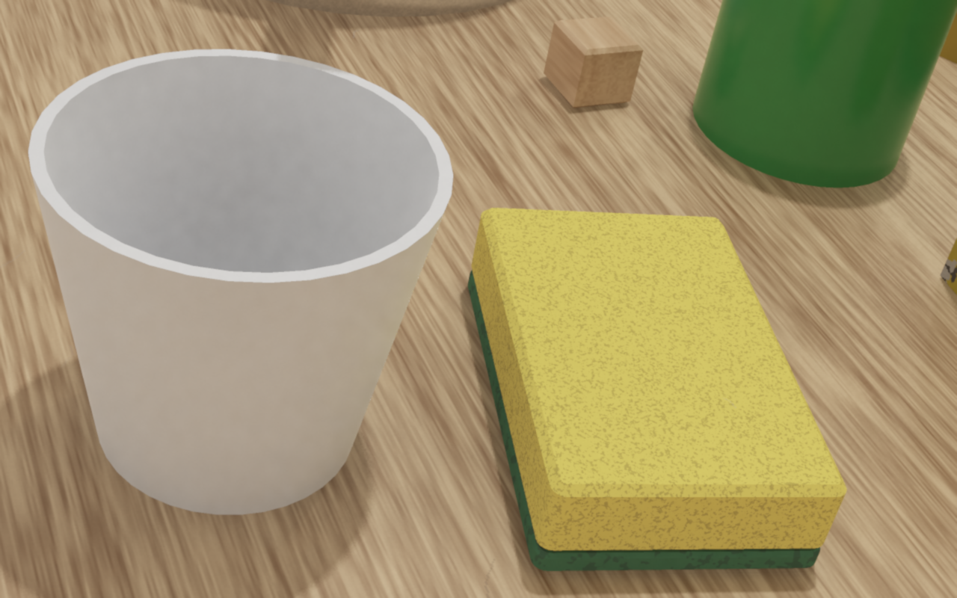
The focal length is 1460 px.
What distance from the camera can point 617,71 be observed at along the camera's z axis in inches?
19.67

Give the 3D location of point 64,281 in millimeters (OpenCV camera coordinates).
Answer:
(-86, -4, 302)

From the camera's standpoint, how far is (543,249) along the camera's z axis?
0.387 metres

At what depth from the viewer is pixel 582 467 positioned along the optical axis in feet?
1.063

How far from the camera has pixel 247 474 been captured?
12.69 inches

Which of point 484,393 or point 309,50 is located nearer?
point 484,393

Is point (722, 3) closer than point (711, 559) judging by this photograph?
No

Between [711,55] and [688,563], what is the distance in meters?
0.216

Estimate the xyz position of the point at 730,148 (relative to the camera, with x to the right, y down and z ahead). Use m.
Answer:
(0.085, -0.051, 0.493)

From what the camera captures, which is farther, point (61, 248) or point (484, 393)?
point (484, 393)

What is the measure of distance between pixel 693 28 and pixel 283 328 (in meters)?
0.324

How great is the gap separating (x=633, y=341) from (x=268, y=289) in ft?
0.381

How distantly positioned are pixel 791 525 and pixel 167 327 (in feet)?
0.491

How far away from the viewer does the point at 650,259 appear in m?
0.391

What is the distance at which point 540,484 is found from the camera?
1.080ft

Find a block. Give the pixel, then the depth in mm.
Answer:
(592, 61), 492 mm

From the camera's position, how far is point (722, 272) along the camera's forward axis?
15.43 inches

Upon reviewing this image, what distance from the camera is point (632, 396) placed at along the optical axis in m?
0.346
